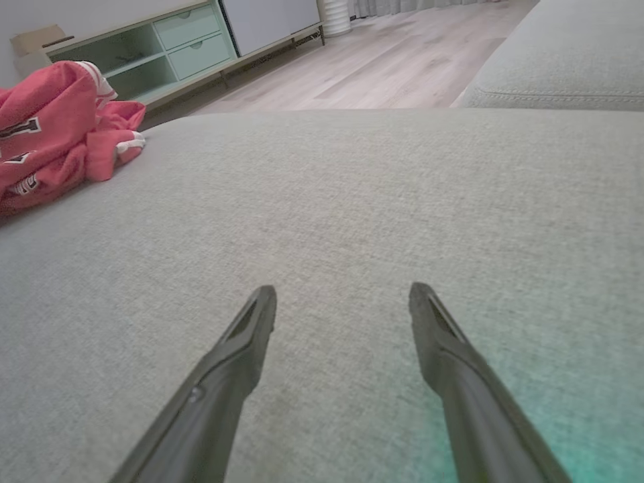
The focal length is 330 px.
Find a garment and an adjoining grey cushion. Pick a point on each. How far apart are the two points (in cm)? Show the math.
Garment: at (10, 143), depth ≈ 28.4 cm
Adjoining grey cushion: at (573, 220), depth ≈ 13.4 cm
Difference across the image ≈ 40.1 cm
Depth difference = 28.4 − 13.4 = 15.0 cm
Distance = √(difference across the image² + depth difference²) = √(40.1² + 15.0²) = 42.8 cm
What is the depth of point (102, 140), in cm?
30.8
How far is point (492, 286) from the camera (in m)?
0.119
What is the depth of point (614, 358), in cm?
9.2
